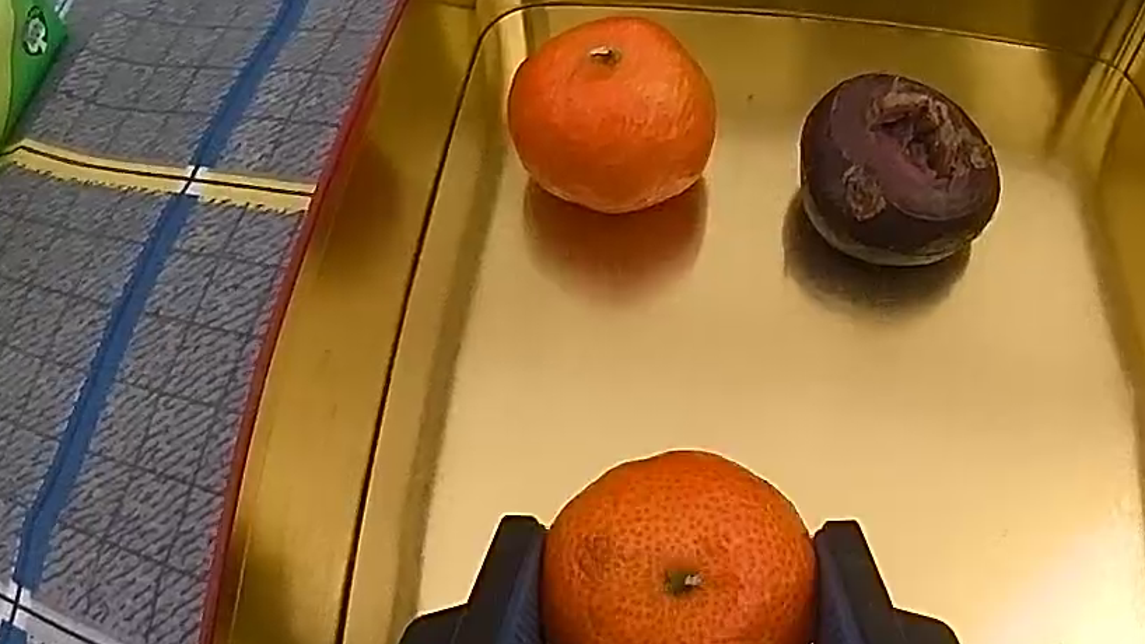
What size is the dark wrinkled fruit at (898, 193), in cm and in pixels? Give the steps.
Real size: about 3.9 cm
Opposite edges: (897, 269), (902, 76)
Size in pixels = sqrt((902 - 897)^2 + (269 - 76)^2) = 193 px
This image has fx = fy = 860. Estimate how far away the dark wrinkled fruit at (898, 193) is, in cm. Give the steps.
Depth = focal length * real size / size in pixels = 860 * 3.9 / 193 = 17.4 cm
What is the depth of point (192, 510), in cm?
14.6
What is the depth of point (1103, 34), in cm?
20.0
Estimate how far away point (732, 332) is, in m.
0.17
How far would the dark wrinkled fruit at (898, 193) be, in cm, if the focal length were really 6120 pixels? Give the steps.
Depth = focal length * real size / size in pixels = 6120 * 3.9 / 193 = 123.7 cm
